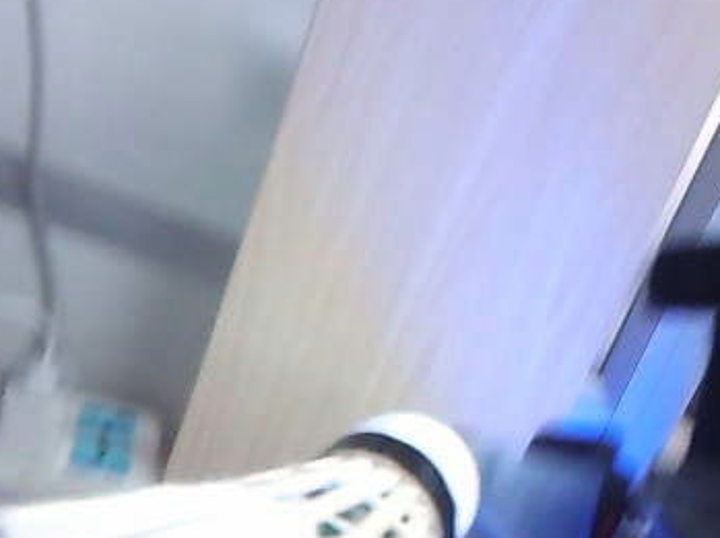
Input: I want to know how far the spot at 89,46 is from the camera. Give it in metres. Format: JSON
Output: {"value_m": 0.628}
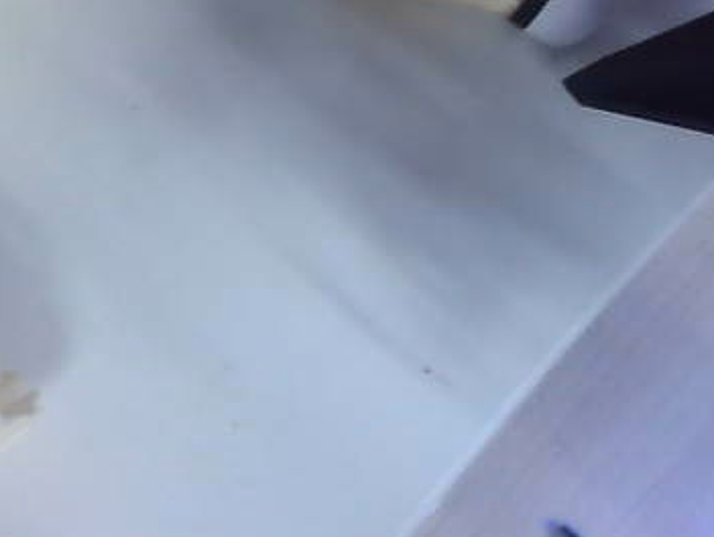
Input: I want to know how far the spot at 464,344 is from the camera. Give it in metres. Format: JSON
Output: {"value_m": 0.266}
